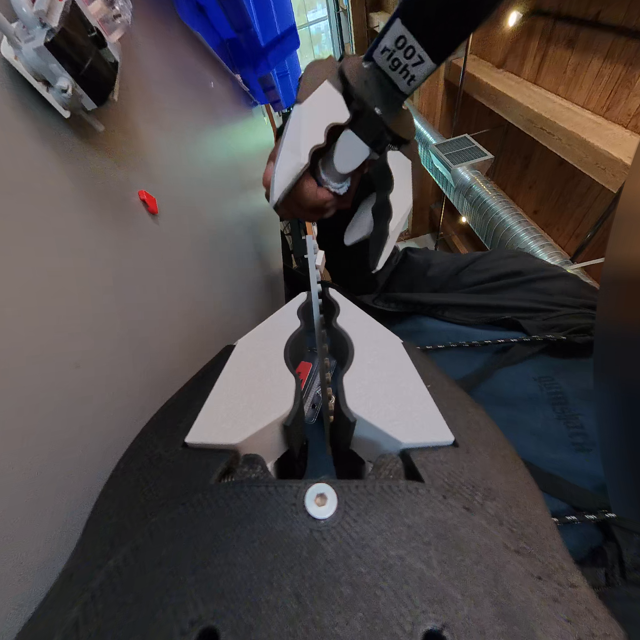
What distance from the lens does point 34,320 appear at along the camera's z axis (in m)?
0.072

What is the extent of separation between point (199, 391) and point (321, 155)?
0.208 m

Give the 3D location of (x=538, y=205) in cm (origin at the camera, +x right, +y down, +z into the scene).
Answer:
(265.2, -139.2, 326.4)

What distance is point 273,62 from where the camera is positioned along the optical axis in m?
0.394

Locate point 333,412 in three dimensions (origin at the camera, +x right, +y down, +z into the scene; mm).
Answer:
(7, 48, 140)

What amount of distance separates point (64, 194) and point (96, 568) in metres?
0.104

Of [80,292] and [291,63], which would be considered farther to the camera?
[291,63]

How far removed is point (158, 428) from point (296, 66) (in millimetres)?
728

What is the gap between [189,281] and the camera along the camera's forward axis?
0.487 feet

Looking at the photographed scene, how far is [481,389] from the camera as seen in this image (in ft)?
0.921

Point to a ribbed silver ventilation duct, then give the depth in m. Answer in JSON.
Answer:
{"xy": [491, 207], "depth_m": 2.777}

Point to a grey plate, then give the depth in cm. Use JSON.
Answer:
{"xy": [313, 273], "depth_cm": 14.0}

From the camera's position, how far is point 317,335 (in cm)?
13.7

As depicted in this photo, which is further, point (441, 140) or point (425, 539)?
point (441, 140)

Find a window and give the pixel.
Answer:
[313, 41]

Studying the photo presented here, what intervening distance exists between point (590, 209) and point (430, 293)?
11.824ft

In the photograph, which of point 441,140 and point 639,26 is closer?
point 639,26

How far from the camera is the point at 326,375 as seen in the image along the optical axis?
0.463 ft

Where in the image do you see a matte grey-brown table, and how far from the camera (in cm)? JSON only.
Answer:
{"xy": [104, 311], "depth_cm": 9.3}

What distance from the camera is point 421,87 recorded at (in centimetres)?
396.9

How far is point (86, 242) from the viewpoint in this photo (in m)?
0.092
